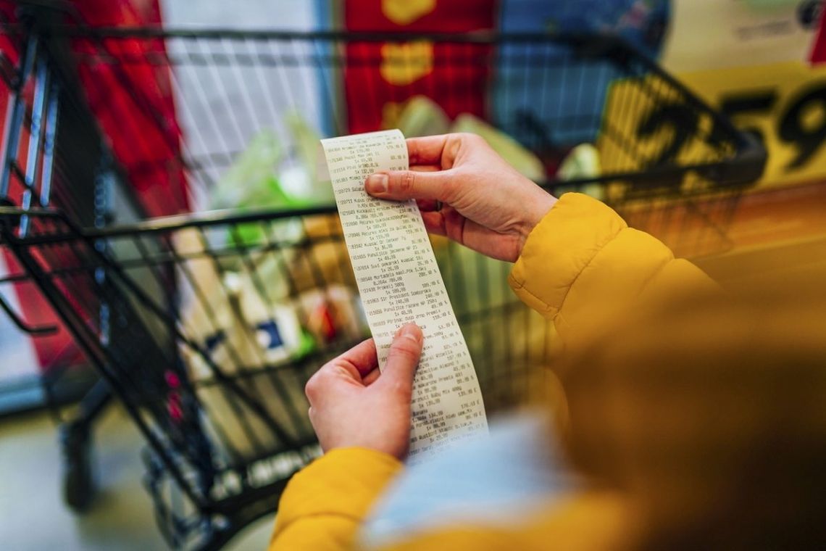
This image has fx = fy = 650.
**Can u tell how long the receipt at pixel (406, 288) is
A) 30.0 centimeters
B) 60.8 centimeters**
A

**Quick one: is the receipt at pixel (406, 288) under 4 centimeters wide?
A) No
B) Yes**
A

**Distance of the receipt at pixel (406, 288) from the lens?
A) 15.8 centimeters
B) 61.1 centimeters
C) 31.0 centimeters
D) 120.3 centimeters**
B

